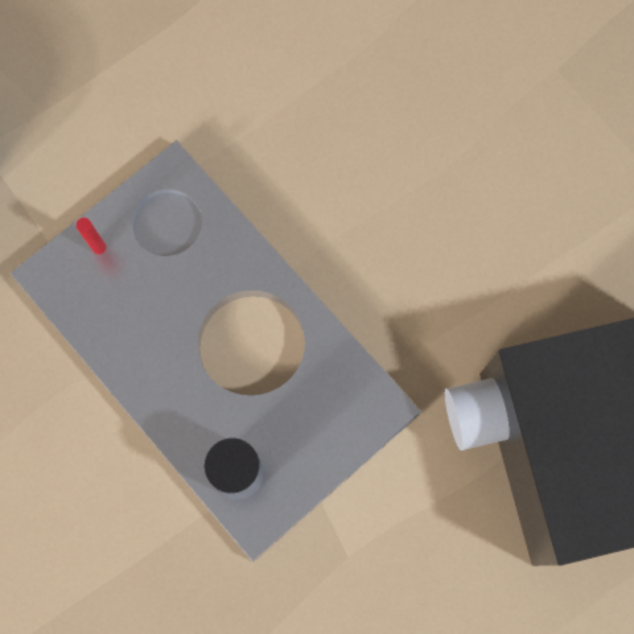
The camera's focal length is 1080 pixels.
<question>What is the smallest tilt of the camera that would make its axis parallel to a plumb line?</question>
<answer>roughly 13 degrees</answer>
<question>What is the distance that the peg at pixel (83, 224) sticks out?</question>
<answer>roughly 1.0 inches</answer>
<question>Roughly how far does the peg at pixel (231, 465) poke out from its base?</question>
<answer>roughly 1.2 inches</answer>
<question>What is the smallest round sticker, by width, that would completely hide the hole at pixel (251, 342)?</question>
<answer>roughly 1.5 inches</answer>
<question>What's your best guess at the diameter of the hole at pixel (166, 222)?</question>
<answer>roughly 1.0 inches</answer>
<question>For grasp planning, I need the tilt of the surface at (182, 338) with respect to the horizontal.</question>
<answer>roughly 0 degrees</answer>
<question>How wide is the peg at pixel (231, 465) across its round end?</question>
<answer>roughly 0.7 inches</answer>
